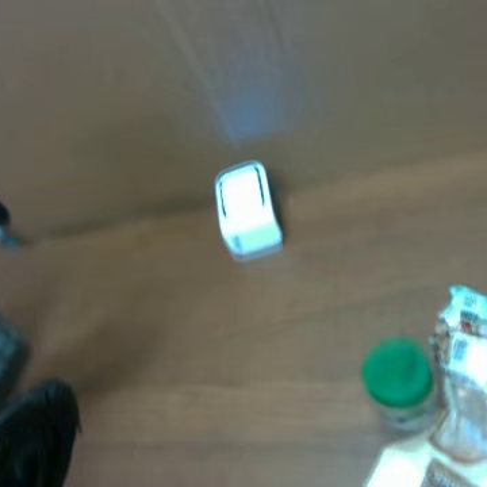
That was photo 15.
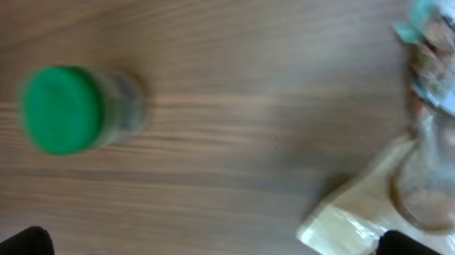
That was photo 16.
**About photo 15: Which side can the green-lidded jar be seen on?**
Right.

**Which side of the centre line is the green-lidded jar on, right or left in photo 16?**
Left.

